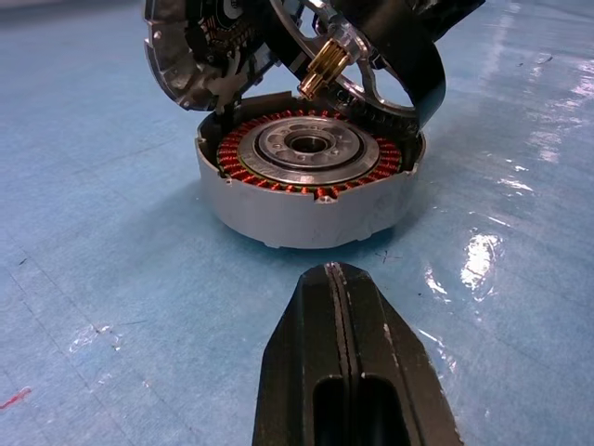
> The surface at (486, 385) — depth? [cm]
10.6 cm.
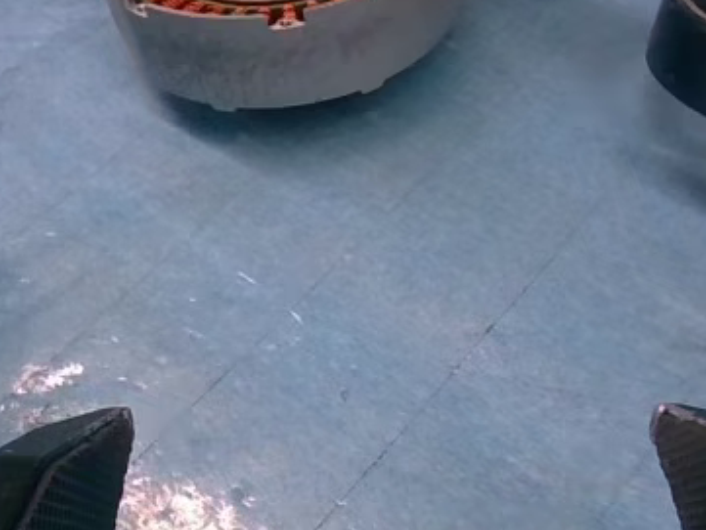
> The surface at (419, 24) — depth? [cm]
20.2 cm.
